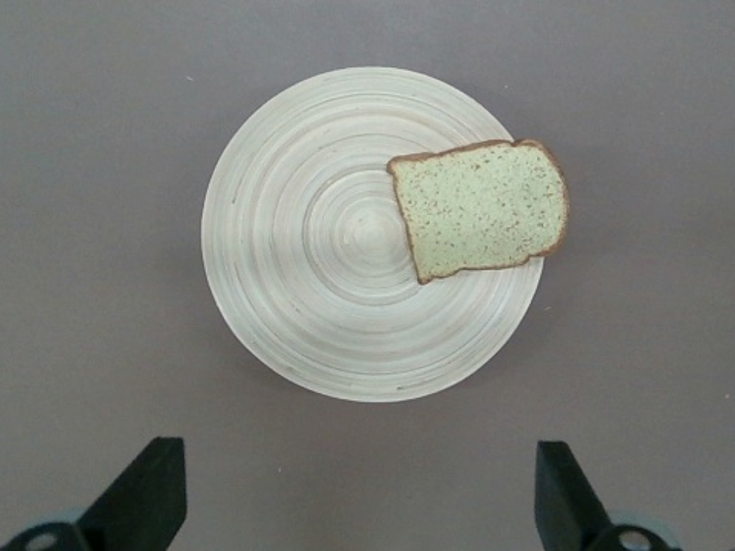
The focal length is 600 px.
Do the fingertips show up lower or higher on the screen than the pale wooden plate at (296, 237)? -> In the image, the fingertips appear lower than the pale wooden plate at (296, 237).
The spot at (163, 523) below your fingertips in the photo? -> Yes.
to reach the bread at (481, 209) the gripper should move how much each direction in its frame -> To get to the bread at (481, 209): 78 mm to the right, 47 mm up and 347 mm forward.
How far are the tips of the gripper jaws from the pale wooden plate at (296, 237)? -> Distance is 390 mm.
